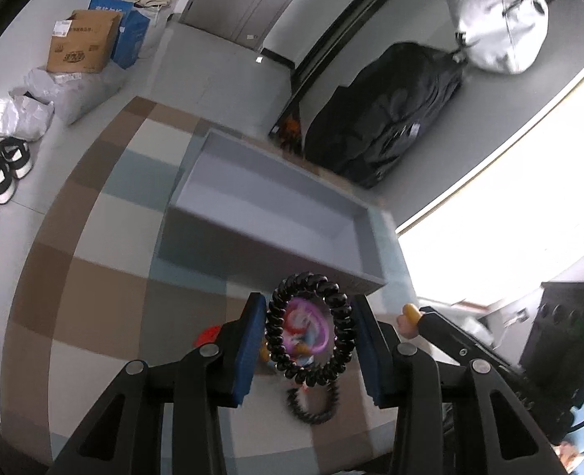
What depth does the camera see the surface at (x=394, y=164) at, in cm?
In this image, the depth of the surface at (x=394, y=164) is roughly 57.0 centimetres.
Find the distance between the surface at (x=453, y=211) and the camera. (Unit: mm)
The depth of the surface at (x=453, y=211) is 491 millimetres.
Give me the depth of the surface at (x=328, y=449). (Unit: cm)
The surface at (x=328, y=449) lies at roughly 15.5 centimetres from the camera.
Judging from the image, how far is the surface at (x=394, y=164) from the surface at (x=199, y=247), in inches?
A string stretched from the surface at (x=394, y=164) to the surface at (x=199, y=247) would measure 21.2 inches.
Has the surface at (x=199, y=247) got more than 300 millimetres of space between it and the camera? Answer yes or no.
no
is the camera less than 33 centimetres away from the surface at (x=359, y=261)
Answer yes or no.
yes
